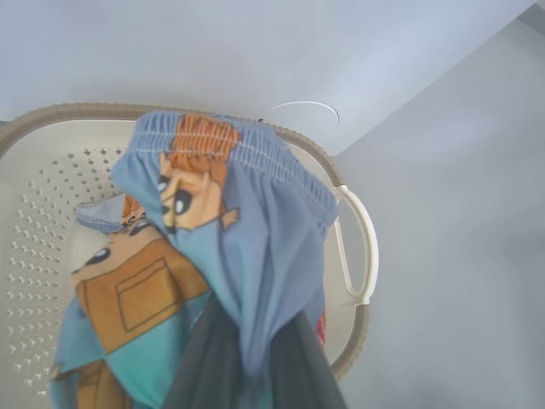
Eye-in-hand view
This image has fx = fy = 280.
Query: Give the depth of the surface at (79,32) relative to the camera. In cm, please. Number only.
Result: 18
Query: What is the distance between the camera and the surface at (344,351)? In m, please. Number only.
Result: 0.22
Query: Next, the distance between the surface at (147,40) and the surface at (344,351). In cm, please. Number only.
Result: 28
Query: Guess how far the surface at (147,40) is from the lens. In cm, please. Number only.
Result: 20
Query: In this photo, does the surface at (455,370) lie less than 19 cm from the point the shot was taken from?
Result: Nope
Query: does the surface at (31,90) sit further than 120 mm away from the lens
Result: Yep
